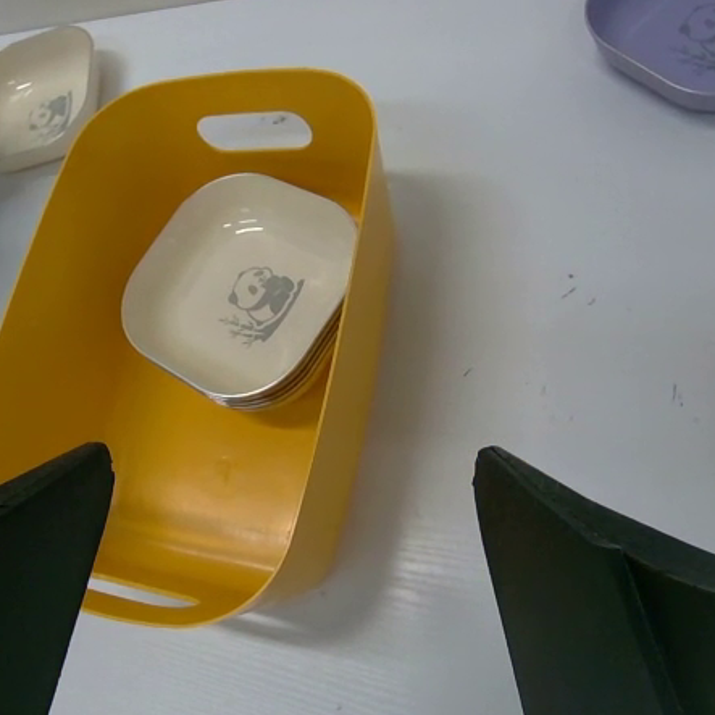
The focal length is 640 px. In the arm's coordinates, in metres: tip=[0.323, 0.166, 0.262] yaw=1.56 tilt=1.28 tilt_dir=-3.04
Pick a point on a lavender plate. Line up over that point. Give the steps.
Lavender plate: at (714, 52)
Going straight down, the gripper lands at: (447, 564)
Error right in the picture: about 0.199 m
Error up in the picture: about 0.320 m
Picture right, in the arm's axes = (cos(yaw), sin(yaw)) = (cos(1.56), sin(1.56)) = (0.011, 1.000)
Picture up, in the arm's axes = (-sin(yaw), cos(yaw)) = (-1.000, 0.011)
Move = error right * picture right + error up * picture up = 0.199 * (0.011, 1.000) + 0.320 * (-1.000, 0.011) = (-0.318, 0.203) m
Goal = tip + move = (0.323, 0.166) + (-0.318, 0.203) = (0.005, 0.369) m
Length of the move = sqrt((-0.318)^2 + 0.203^2) = 0.377 m
Lined up already (within 0.02 m)? 0.377 >= 0.02, so no
